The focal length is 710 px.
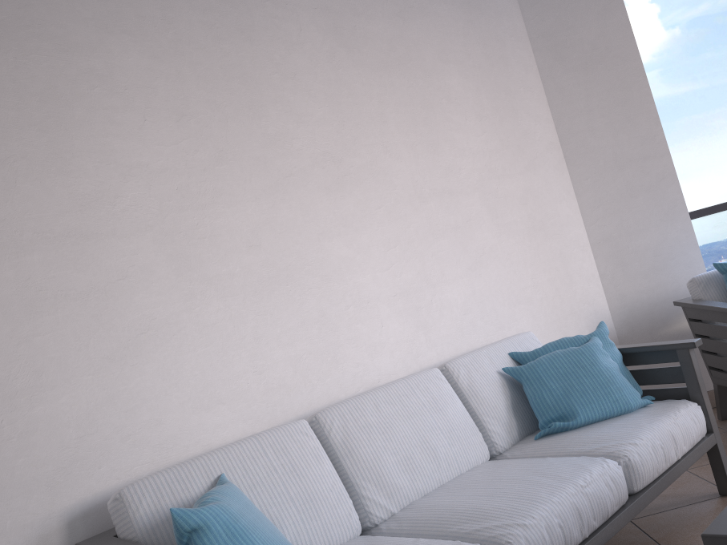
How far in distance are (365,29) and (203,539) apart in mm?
2355

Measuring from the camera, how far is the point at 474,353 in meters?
2.87

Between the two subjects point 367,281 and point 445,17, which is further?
point 445,17

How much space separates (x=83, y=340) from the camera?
200 centimetres

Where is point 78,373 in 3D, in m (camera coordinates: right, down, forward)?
(-0.80, 0.28, 1.97)

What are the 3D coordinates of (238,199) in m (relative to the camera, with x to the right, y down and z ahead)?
(-0.44, -0.26, 2.48)

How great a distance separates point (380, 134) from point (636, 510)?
176 centimetres

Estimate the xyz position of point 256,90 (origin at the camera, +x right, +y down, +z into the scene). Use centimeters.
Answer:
(-40, -68, 265)

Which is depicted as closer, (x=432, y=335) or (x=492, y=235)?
(x=432, y=335)

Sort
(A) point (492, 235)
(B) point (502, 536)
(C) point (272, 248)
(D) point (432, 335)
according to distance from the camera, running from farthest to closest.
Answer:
(A) point (492, 235)
(D) point (432, 335)
(C) point (272, 248)
(B) point (502, 536)

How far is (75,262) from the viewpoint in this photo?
6.67ft

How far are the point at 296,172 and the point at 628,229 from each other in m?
2.26

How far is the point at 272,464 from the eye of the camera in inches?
80.9

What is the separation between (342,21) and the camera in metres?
3.08

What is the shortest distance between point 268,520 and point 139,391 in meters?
0.56

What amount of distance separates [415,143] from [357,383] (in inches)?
46.3

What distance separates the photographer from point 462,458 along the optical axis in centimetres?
248

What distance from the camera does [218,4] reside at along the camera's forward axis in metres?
2.62

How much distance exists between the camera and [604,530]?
6.86 ft

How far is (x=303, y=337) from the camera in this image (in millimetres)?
2537

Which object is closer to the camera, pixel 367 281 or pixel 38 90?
pixel 38 90

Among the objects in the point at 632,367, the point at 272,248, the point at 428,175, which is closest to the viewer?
the point at 272,248

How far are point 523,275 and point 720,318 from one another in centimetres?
94
